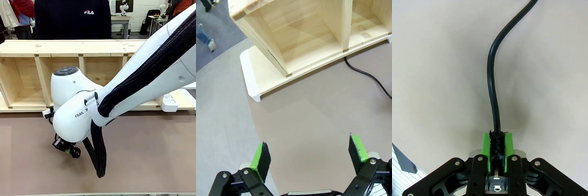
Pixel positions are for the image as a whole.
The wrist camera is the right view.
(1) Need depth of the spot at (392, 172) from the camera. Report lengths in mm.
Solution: About 420 millimetres.
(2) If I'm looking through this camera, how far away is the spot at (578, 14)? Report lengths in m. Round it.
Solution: About 0.13 metres.
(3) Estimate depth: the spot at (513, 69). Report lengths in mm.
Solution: About 160 millimetres.
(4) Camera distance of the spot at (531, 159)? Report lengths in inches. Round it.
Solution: About 7 inches.
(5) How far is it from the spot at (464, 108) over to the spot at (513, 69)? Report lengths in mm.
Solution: About 73 millimetres.
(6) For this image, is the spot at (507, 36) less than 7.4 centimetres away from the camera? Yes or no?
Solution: No.
